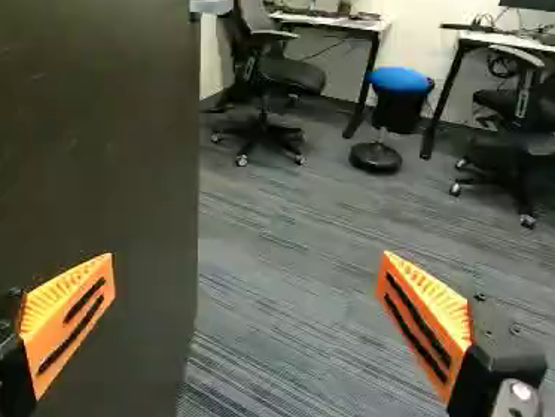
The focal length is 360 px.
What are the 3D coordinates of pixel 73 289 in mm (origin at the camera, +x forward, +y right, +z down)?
(146, -88, 35)

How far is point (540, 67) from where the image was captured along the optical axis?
5.499 feet

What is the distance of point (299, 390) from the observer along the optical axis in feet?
3.628

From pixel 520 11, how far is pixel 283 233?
2.178m

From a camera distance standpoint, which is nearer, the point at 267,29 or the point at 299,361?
the point at 299,361

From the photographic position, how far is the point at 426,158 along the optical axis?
2534 millimetres

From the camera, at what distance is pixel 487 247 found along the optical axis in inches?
70.49

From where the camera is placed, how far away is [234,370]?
1122mm

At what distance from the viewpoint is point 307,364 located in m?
1.178

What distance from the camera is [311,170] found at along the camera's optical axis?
87.27 inches

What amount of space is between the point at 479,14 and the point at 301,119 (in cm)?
137.5

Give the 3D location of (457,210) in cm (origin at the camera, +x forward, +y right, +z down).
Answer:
(203.1, 95.5, 0.3)

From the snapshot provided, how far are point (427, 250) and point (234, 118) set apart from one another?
169.6 centimetres

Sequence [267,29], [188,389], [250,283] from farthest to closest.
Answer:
[267,29] > [250,283] > [188,389]

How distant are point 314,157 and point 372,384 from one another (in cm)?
150.0

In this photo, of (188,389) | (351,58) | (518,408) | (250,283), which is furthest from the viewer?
(351,58)

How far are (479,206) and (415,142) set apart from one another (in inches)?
32.40

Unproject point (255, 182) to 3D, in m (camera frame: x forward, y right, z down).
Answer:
(2.021, -0.133, -0.154)

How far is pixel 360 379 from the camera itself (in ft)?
3.831

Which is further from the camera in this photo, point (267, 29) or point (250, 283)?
point (267, 29)

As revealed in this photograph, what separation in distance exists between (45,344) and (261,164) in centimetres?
210.5

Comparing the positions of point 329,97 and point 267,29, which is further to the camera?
point 329,97

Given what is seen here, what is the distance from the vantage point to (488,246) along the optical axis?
1802mm
